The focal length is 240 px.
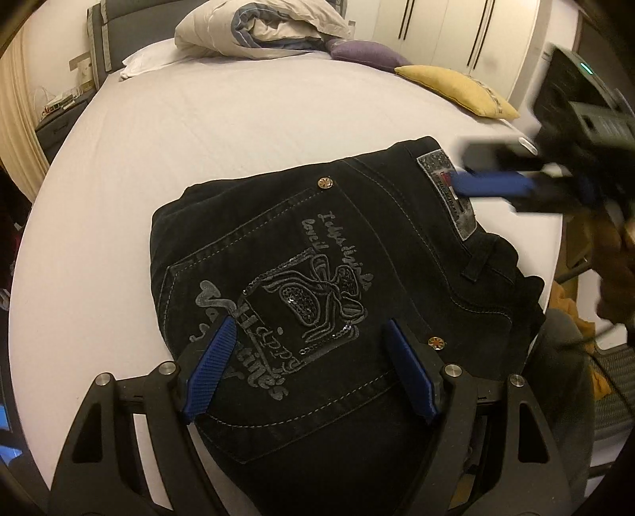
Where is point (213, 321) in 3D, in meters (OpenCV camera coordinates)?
(-0.042, 0.028, 0.097)

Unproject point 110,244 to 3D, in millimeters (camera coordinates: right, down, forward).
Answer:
(-192, -10, 177)

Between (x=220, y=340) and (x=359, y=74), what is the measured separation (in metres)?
0.887

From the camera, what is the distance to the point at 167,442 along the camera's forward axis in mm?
38

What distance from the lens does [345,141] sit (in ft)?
1.038

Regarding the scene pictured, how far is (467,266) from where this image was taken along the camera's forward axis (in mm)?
121

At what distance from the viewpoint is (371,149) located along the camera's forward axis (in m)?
0.314

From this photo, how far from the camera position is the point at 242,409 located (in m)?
0.089

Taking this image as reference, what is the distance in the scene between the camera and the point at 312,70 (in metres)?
0.622

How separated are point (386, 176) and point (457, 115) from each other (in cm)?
70.7

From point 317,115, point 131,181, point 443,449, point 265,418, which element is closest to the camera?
point 443,449

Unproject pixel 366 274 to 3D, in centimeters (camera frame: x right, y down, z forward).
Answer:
(2.5, 0.9, 11.3)

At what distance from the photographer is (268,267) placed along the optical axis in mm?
114

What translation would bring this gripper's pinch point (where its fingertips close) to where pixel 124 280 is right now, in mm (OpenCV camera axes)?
(-146, -15, 21)

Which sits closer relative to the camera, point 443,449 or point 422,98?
point 443,449

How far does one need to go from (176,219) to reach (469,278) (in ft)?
0.574

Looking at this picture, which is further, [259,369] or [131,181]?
[131,181]

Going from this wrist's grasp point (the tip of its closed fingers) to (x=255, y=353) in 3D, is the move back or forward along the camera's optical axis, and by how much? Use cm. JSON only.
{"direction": "back", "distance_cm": 2.9}

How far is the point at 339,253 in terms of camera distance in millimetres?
115

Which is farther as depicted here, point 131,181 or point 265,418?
point 131,181

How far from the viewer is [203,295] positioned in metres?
0.110

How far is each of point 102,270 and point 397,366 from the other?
0.228m

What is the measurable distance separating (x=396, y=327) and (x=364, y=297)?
0.069 ft

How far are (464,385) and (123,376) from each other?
18.1 centimetres

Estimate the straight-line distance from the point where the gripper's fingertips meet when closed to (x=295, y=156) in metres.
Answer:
0.212

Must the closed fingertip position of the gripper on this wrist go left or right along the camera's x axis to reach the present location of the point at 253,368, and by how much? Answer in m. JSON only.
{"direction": "left", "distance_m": 0.025}

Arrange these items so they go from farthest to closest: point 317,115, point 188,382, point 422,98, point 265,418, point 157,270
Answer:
point 422,98 → point 317,115 → point 157,270 → point 265,418 → point 188,382
